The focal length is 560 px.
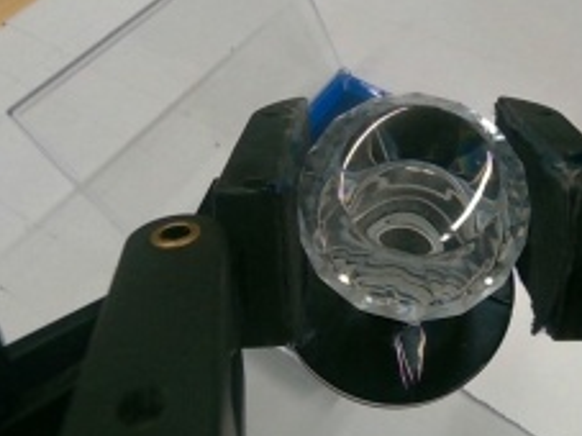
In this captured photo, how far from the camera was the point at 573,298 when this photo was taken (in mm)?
80

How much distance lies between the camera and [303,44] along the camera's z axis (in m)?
0.281

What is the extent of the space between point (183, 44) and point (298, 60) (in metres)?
0.070

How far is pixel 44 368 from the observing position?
0.246 feet

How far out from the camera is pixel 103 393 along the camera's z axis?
5.7 cm

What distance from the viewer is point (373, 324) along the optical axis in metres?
0.108

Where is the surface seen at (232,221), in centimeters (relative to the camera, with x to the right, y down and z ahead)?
(-0.8, 0.0, 8.2)

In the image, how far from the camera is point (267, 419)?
0.222 metres

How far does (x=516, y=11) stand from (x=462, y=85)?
75 mm

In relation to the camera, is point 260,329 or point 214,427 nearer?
point 214,427

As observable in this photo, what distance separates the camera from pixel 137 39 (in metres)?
0.218

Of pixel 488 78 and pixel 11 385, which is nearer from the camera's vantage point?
pixel 11 385

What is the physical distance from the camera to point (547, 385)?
21.0cm

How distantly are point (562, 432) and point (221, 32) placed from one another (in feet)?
0.701

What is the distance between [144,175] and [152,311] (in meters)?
0.235

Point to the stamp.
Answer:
[414, 206]

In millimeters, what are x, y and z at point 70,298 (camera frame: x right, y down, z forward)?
(-95, 35, 263)

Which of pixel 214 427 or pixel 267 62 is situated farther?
pixel 267 62
